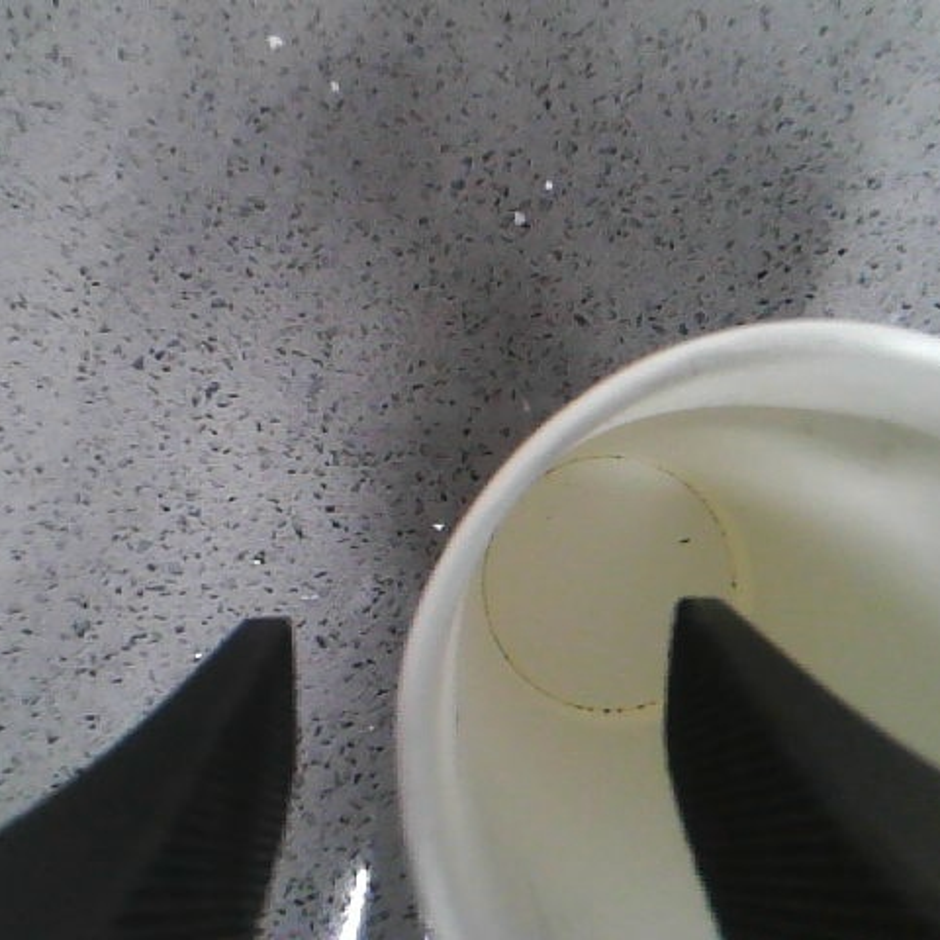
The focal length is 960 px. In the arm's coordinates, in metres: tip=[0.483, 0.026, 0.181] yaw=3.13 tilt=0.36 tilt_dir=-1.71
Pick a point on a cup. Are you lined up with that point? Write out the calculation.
Cup: pixel (897, 500)
Where the gripper would land: (477, 669)
Gap right in the image ≈ 0.063 m
Gap up in the image ≈ 0.020 m
Image right, in the arm's axes = (cos(yaw), sin(yaw)) = (cos(3.13), sin(3.13)) = (-1.000, 0.012)
Image up, in the arm's axes = (-sin(yaw), cos(yaw)) = (-0.012, -1.000)
Move = gap right × image right + gap up × image up = 0.063 × (-1.000, 0.012) + 0.020 × (-0.012, -1.000) = (-0.063, -0.019) m
New position = tip + move = (0.483, 0.026) + (-0.063, -0.019) = (0.420, 0.007) m
Distance to move = √((-0.063)² + (-0.019)²) = 0.066 m
Lined up (within 0.02 m)? 0.066 ≥ 0.02, so no
